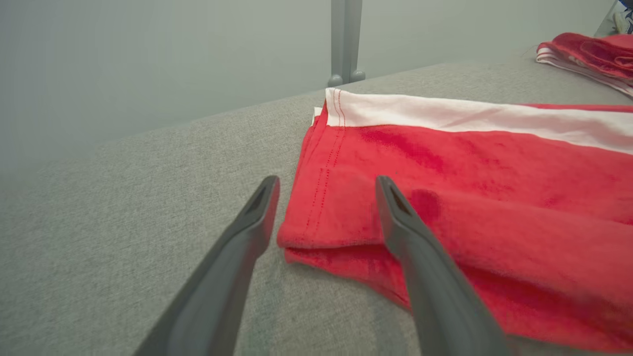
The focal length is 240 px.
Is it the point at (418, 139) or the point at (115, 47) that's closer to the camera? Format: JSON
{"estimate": "point at (418, 139)"}
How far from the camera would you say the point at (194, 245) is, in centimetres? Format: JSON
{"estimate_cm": 14.5}
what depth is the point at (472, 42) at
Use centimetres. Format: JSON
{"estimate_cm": 66.5}
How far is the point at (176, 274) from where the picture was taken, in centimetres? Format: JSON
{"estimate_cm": 13.2}
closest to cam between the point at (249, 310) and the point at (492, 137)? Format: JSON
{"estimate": "point at (249, 310)"}
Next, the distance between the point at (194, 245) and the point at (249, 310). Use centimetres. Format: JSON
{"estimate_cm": 5.5}
